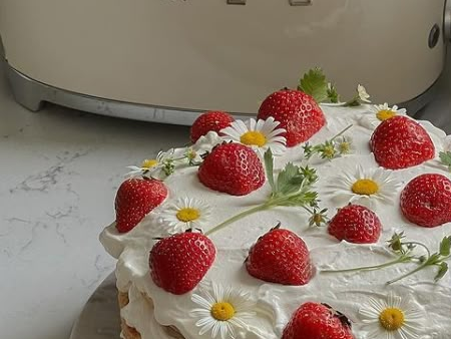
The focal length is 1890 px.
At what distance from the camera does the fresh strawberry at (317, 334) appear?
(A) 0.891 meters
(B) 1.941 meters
(A)
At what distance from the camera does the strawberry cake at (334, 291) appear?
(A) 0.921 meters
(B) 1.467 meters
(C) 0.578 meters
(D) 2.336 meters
(A)
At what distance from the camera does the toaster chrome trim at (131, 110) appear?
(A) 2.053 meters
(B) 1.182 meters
(B)
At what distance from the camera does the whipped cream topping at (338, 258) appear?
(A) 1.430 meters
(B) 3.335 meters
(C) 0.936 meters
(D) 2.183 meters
(C)
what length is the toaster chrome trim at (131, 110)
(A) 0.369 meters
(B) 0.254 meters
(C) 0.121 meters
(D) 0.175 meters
(B)
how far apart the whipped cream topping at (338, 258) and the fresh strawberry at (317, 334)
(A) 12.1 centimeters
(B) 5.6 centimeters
(B)
